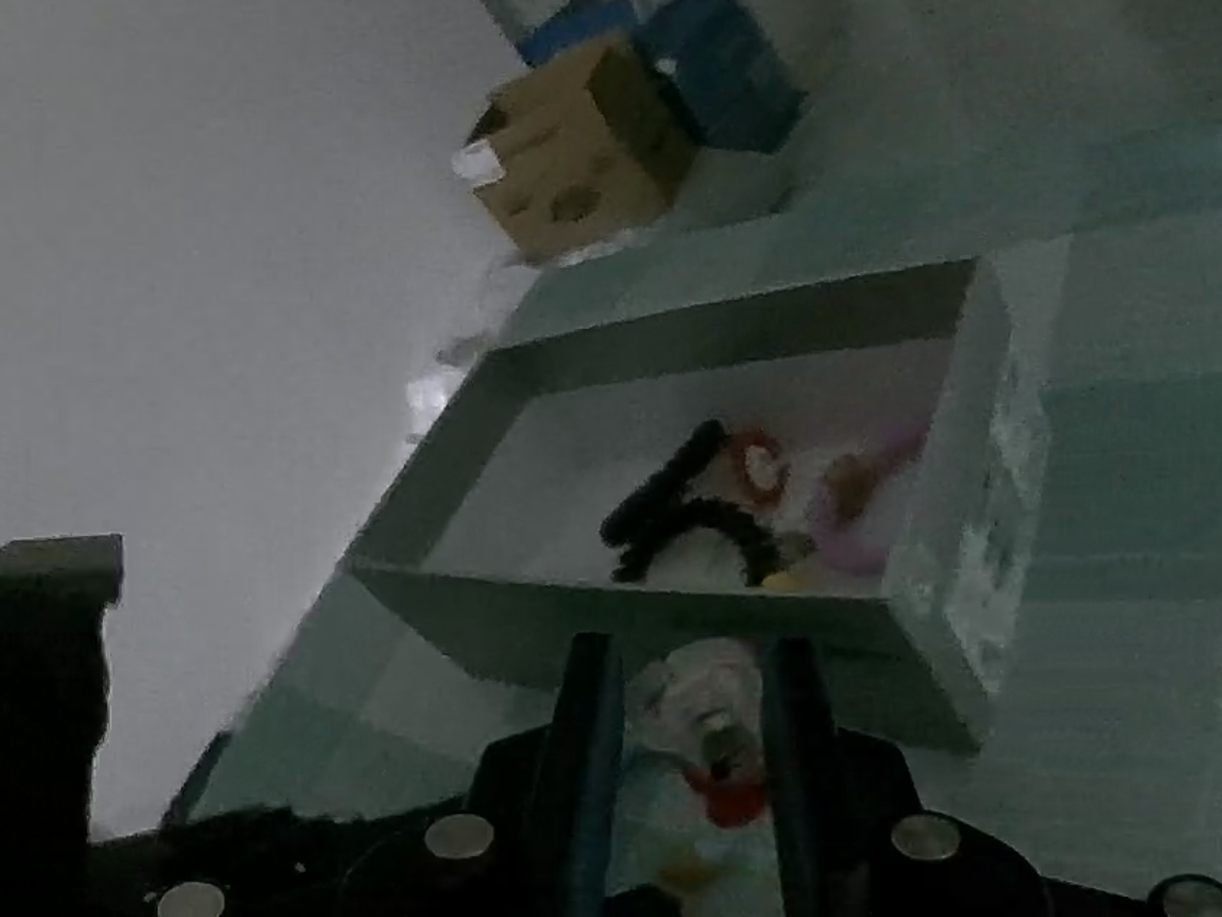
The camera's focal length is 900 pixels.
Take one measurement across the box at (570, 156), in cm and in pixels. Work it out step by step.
Real span: about 28.0 cm
Endpoints: (488, 209), (661, 99)
Span in pixels = sqrt((661 - 488)^2 + (209 - 99)^2) = 205 px
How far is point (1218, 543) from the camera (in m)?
0.170
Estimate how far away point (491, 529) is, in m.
0.286
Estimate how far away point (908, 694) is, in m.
0.160
